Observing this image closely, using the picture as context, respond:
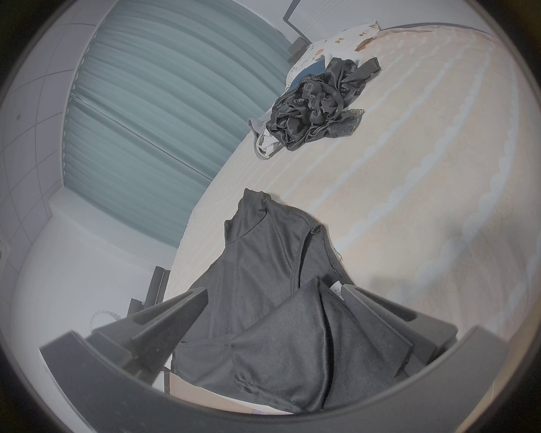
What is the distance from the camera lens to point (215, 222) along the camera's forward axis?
1.866ft

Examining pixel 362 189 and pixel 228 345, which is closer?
pixel 362 189

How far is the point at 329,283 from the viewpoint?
0.139 meters

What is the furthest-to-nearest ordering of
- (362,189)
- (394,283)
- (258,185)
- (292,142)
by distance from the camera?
(258,185) → (292,142) → (362,189) → (394,283)

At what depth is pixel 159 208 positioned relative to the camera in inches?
71.55

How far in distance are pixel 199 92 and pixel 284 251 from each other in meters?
1.671

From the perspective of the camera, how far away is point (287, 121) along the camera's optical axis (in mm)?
299

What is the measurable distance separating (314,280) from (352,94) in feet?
1.221

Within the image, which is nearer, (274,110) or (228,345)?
(228,345)

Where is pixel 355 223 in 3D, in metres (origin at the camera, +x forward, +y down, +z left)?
(0.151, 0.008, -0.096)

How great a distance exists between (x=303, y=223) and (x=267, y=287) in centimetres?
10.5

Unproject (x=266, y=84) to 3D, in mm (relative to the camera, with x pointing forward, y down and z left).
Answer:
(1121, -1291, 37)

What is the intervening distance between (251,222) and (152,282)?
2539 mm

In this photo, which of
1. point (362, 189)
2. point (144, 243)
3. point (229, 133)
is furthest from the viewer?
point (144, 243)

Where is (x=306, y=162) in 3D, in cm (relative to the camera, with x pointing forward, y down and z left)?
(27.5, -10.7, -7.3)

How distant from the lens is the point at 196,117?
1.217 m

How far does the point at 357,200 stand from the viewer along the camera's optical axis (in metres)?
0.160

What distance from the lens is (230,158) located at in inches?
46.43

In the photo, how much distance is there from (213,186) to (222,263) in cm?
94.2

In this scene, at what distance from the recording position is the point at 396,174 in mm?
130

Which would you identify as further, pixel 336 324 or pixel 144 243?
pixel 144 243

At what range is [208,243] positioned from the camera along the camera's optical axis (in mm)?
530

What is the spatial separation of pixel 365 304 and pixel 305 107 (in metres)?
0.364
